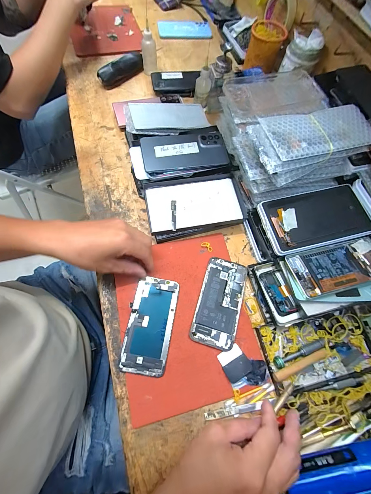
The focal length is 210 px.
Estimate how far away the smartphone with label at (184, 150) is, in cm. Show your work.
Edges: (142, 157), (226, 149)
Actual size across the view ≈ 15.8 cm
Size in pixels = √((226 − 142)² + (157 − 149)²) = 84 px
Distance from the camera = focal length × actual size / size in pixels = 210 × 15.8 / 84 = 39.5 cm
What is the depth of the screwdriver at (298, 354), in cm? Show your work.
Edges: (273, 364), (325, 342)
Actual size across the view ≈ 8.5 cm
Size in pixels = √((325 − 273)² + (364 − 342)²) = 56 px
Distance from the camera = focal length × actual size / size in pixels = 210 × 8.5 / 56 = 31.9 cm
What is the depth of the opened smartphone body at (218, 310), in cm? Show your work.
Edges: (231, 261), (208, 346)
Actual size across the view ≈ 14.2 cm
Size in pixels = √((231 − 208)² + (346 − 261)²) = 88 px
Distance from the camera = focal length × actual size / size in pixels = 210 × 14.2 / 88 = 33.9 cm
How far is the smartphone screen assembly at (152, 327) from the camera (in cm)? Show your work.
Edges: (158, 278), (140, 375)
Actual size across the view ≈ 15.0 cm
Size in pixels = √((158 − 140)² + (375 − 278)²) = 99 px
Distance from the camera = focal length × actual size / size in pixels = 210 × 15.0 / 99 = 31.8 cm
